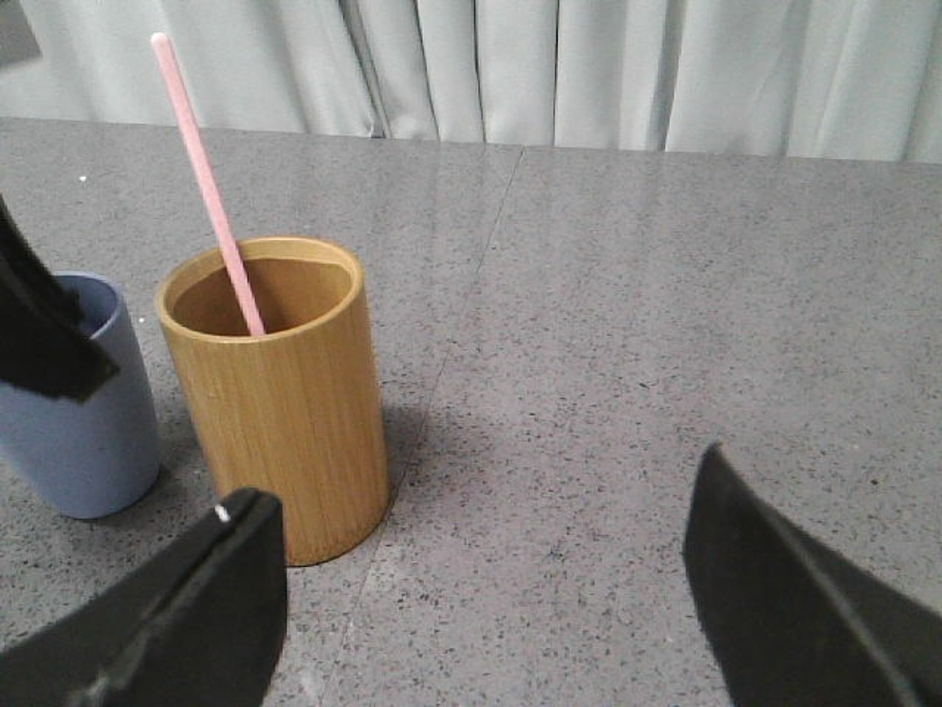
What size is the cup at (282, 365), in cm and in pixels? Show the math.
Real size ≈ 15.0 cm
Edges: (245, 241), (339, 554)
Size in the image = √((339 − 245)² + (554 − 241)²) = 327 px
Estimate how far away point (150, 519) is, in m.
0.364
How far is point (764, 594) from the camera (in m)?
0.088
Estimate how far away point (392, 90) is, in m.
0.731
